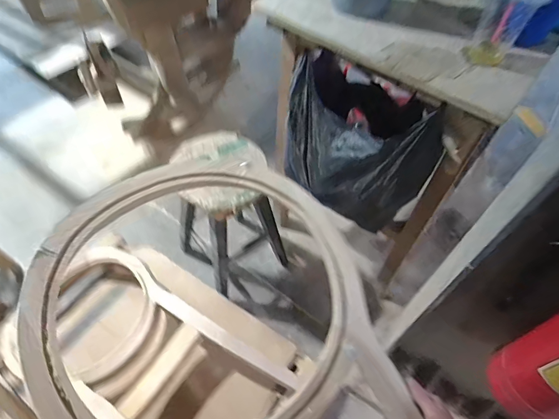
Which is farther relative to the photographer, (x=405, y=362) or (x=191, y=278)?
(x=191, y=278)

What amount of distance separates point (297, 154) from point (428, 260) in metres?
0.830

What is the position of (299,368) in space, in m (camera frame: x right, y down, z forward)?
(0.065, 0.526, 1.266)

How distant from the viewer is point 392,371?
56.1cm

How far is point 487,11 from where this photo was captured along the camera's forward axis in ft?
2.636

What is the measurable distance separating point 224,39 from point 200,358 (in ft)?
4.911

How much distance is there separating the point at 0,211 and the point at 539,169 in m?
1.935

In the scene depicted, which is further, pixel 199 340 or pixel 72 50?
pixel 72 50

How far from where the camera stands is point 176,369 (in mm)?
1127

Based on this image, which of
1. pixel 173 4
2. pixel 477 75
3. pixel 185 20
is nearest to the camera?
pixel 477 75

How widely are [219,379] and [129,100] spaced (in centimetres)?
131.2

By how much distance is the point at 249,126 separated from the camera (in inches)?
78.60

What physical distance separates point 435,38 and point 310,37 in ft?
0.908

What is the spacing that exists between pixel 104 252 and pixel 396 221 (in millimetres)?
979

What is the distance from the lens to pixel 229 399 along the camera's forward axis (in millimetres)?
1193

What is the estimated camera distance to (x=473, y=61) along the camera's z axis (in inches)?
32.53

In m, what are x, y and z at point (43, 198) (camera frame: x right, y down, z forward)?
(-1.060, -0.049, 1.719)

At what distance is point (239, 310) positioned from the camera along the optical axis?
1.349 metres

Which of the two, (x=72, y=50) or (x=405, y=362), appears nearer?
(x=405, y=362)

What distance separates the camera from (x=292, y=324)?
4.704 ft

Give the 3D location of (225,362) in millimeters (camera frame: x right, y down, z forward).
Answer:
(-170, 485, 1213)

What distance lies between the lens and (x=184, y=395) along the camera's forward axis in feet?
3.866

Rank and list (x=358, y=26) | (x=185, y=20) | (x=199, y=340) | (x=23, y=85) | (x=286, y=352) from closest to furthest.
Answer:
(x=358, y=26)
(x=199, y=340)
(x=286, y=352)
(x=185, y=20)
(x=23, y=85)
